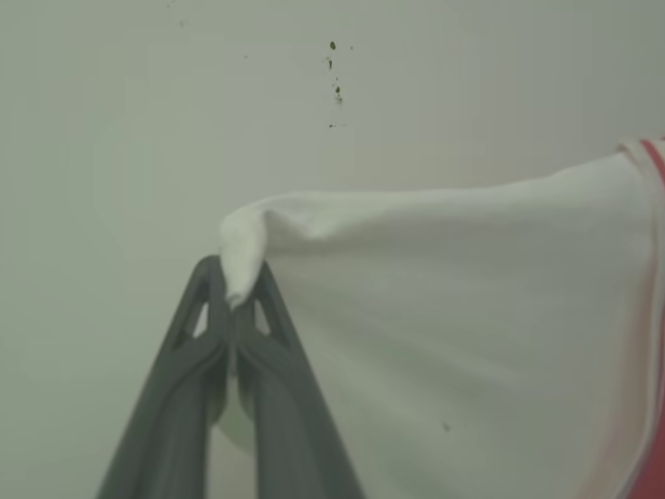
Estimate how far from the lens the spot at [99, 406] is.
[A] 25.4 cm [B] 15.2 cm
[A] 25.4 cm
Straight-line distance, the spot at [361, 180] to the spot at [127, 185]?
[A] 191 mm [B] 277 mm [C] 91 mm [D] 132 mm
[D] 132 mm
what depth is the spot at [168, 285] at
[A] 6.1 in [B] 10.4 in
[B] 10.4 in
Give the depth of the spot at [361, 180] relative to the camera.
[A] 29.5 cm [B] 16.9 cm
[A] 29.5 cm
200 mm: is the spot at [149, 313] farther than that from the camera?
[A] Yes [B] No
[A] Yes
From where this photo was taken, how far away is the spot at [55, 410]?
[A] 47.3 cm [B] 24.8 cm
[B] 24.8 cm
